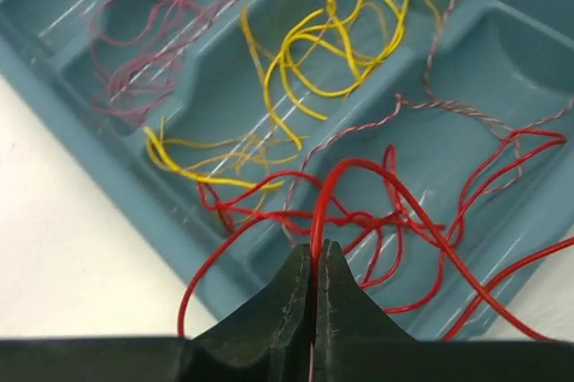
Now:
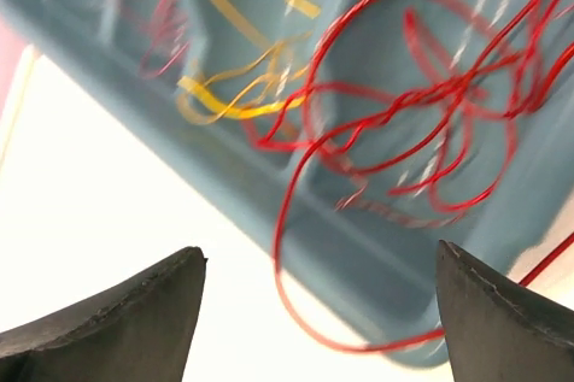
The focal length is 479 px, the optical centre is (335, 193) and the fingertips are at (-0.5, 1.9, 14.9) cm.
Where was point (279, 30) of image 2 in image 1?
[247, 128]
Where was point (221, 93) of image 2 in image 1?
[173, 155]
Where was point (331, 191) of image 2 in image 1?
[267, 272]
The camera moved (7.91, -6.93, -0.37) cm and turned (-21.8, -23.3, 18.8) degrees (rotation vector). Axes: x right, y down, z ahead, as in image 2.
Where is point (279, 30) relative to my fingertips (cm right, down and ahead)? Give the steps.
In image 1: (247, 128)
Lens distortion: small
With the camera's turn undone = (247, 128) rotated by (21.8, 23.3, -18.8) degrees = (393, -73)
Disparity in x = 393 - 279 = 114 px
Pixels from centre = 393 - 335 = 58 px
Depth = (focal length * move right - pixels from centre * move ahead) / disparity = (479 * 7.91 - 58 * (-0.37)) / 114 = (3788.89 - (-21.46)) / 114 = 3810.35 / 114 = 33.4 cm
Right of the camera = (x - centre x) * depth / focal length = (279 - 335) * 33.4 / 479 = -3.9 cm
Down from the camera = (y - centre y) * depth / focal length = (30 - 193) * 33.4 / 479 = -11.4 cm
Offset = (right, down, depth) - fingertips = (-3.9, -11.4, 33.4) - (-0.5, 1.9, 14.9) = (-3.4, -13.3, 18.5) cm
Between the fingers? no
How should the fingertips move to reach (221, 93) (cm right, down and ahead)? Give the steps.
In image 1: (173, 155)
Lens distortion: small
With the camera's turn undone = (173, 155) rotated by (21.8, 23.3, -18.8) degrees = (332, -9)
Disparity in x = 332 - 221 = 111 px
Pixels from centre = 332 - 335 = -3 px
Depth = (focal length * move right - pixels from centre * move ahead) / disparity = (479 * 7.91 - (-3) * (-0.37)) / 111 = (3788.89 - 1.11) / 111 = 3787.78 / 111 = 34.1 cm
Right of the camera = (x - centre x) * depth / focal length = (221 - 335) * 34.1 / 479 = -8.1 cm
Down from the camera = (y - centre y) * depth / focal length = (93 - 193) * 34.1 / 479 = -7.1 cm
Offset = (right, down, depth) - fingertips = (-8.1, -7.1, 34.1) - (-0.5, 1.9, 14.9) = (-7.6, -9.0, 19.2) cm
Between the fingers? no
